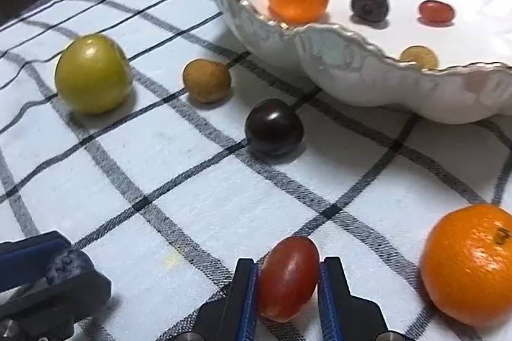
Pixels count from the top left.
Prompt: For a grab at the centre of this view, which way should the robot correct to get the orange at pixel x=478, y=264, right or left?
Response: right

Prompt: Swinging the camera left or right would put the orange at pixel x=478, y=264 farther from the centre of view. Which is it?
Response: left

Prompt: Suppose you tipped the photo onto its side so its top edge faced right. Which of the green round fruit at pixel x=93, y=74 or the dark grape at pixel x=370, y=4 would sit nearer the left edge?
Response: the green round fruit

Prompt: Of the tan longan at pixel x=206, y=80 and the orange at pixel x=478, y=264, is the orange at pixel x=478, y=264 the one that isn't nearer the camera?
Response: no

